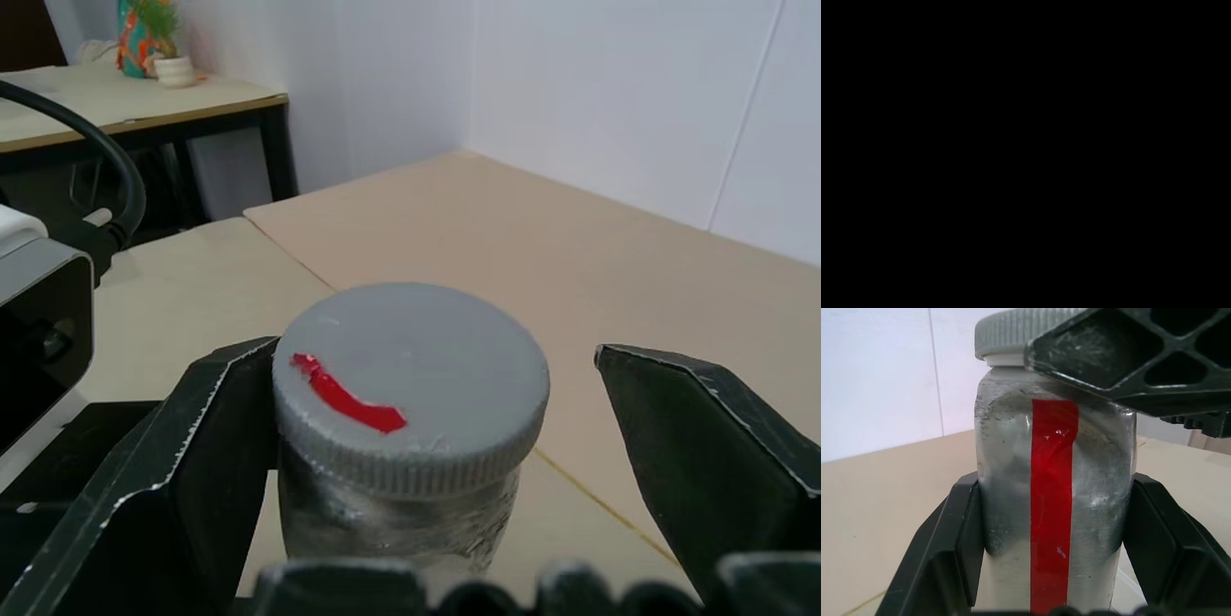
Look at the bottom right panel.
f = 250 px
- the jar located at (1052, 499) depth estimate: 0.069 m
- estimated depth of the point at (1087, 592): 0.081 m
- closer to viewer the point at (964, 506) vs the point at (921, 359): the point at (964, 506)
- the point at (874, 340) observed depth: 0.469 m
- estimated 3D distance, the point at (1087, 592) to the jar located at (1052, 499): 0.036 m
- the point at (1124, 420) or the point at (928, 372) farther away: the point at (928, 372)
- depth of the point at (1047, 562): 0.076 m
